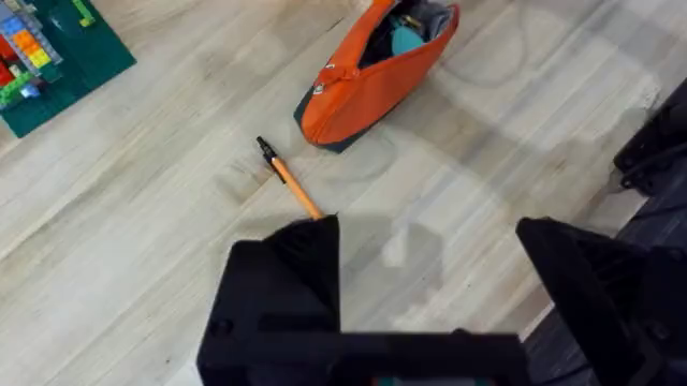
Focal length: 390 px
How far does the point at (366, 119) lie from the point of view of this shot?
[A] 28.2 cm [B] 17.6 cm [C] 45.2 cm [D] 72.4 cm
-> C
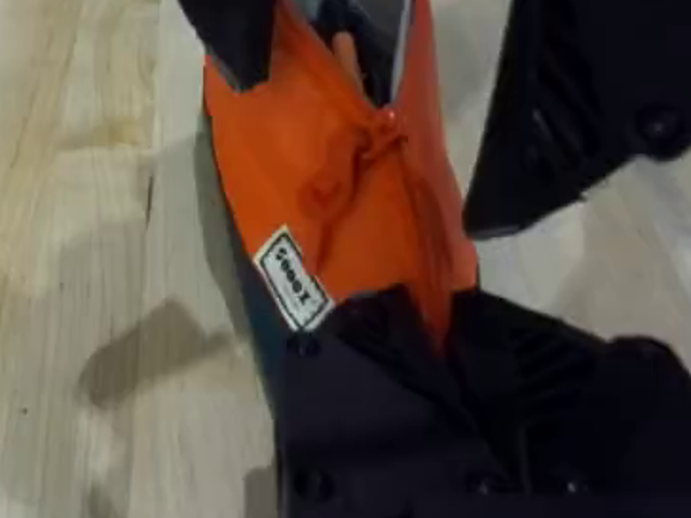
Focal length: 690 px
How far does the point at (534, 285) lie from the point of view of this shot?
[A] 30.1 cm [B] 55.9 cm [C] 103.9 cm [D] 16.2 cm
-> A
